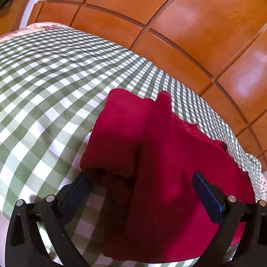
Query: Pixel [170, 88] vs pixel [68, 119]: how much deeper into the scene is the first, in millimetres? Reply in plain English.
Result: Roughly 266 millimeters.
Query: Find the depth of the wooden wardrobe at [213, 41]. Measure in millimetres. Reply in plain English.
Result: 355 millimeters, roughly.
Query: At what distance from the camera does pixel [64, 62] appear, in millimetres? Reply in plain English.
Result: Somewhere near 195 millimeters.
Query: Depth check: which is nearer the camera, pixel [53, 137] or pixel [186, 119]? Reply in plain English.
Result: Looks like pixel [53, 137].
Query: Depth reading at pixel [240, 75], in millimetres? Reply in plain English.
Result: Close to 397 millimeters.
